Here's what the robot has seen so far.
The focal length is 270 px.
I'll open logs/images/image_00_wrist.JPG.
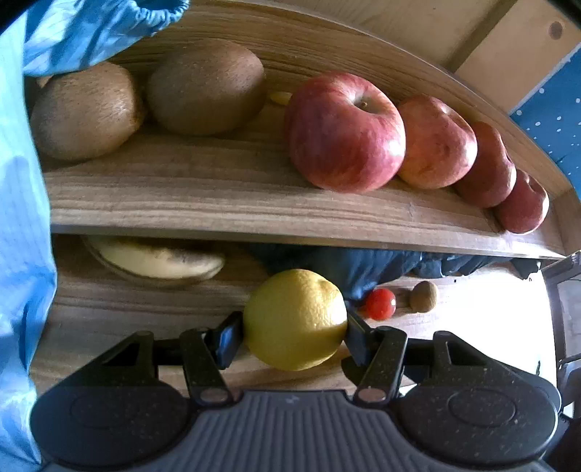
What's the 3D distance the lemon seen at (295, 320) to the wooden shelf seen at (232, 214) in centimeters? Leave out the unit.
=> 5.7
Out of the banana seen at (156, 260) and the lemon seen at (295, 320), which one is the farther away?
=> banana
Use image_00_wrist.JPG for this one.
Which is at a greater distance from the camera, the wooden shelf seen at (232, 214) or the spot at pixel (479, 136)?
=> spot at pixel (479, 136)
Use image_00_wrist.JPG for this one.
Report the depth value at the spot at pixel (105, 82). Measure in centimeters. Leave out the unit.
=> 8.2
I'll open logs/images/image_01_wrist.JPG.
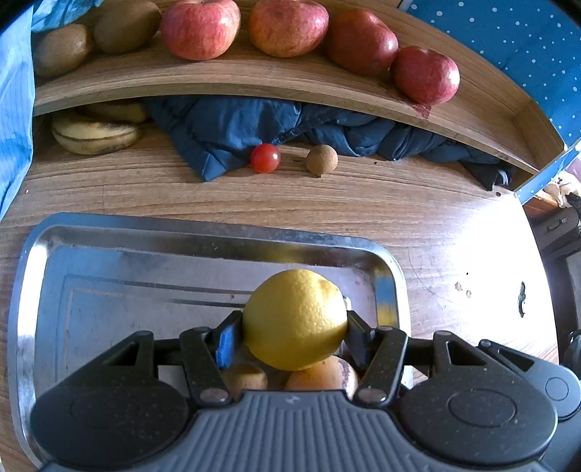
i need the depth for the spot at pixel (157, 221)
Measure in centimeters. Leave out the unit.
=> 16.4
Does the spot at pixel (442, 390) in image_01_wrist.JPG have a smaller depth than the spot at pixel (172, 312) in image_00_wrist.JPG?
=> Yep.
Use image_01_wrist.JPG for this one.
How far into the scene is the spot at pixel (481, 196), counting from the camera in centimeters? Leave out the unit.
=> 29.3
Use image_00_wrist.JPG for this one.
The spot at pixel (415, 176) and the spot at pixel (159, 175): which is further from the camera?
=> spot at pixel (415, 176)
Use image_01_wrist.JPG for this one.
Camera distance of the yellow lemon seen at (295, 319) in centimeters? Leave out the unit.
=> 11.9
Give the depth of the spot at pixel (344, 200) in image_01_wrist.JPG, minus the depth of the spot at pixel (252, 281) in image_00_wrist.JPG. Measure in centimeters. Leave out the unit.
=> 4.6
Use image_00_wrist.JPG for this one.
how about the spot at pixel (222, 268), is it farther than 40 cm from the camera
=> Nope.
